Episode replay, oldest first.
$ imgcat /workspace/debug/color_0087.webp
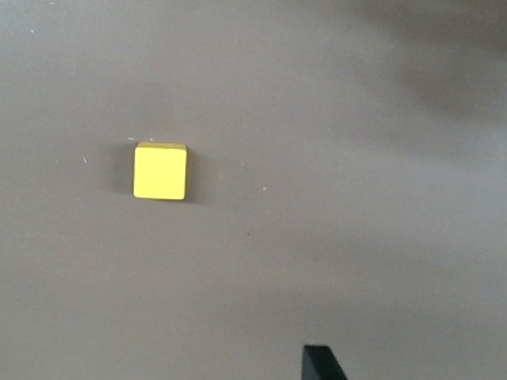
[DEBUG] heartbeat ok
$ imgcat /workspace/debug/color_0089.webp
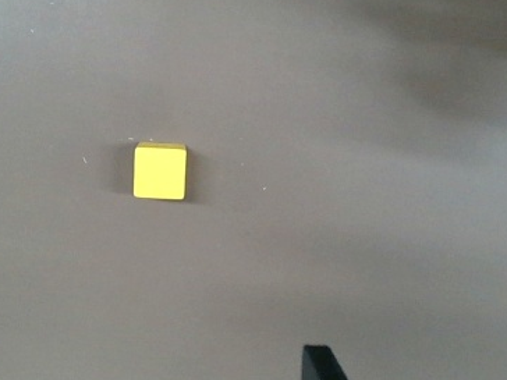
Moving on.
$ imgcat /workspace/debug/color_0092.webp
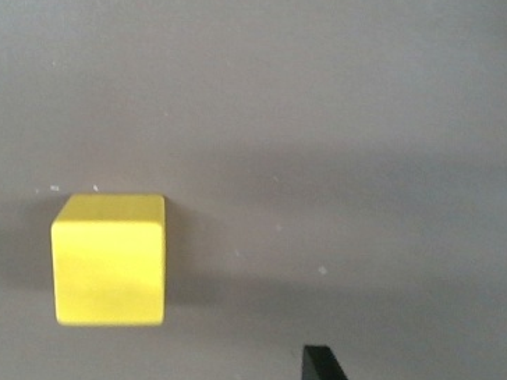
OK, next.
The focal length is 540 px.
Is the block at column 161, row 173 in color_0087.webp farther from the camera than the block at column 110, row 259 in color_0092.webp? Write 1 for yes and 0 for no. 1
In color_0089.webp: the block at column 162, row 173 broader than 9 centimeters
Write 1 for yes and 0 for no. 0
